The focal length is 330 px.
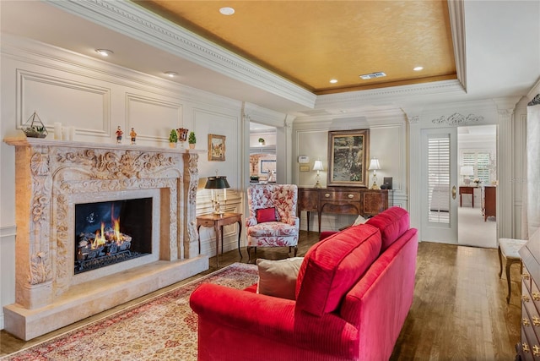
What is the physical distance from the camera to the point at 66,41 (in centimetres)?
290

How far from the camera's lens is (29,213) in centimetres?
272

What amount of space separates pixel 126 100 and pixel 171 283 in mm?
2167

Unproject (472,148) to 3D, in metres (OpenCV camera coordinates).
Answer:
(7.05, -1.12, 11.47)

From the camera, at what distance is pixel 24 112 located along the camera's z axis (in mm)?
2885

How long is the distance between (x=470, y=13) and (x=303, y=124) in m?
4.76

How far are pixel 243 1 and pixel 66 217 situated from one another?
2499 millimetres

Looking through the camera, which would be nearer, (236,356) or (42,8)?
(236,356)

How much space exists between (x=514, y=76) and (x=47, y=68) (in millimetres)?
5219

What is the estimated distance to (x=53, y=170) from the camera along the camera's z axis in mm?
2887

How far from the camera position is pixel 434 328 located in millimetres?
2732

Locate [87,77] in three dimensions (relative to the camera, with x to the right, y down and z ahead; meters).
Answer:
(-1.87, -1.05, 3.36)

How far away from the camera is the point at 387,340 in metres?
2.02

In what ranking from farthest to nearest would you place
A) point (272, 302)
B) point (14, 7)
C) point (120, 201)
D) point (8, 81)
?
point (120, 201), point (8, 81), point (14, 7), point (272, 302)

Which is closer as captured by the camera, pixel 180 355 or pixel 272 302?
pixel 272 302

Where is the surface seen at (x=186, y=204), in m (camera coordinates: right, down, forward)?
(-1.08, 0.30, 4.24)

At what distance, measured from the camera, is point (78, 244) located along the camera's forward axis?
132 inches

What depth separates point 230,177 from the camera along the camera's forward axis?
17.8 ft

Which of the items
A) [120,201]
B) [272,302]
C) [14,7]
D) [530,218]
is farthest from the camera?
[530,218]

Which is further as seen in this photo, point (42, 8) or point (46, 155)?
point (46, 155)

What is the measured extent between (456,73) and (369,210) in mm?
2620

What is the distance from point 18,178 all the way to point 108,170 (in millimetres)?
744

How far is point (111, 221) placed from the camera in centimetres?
371
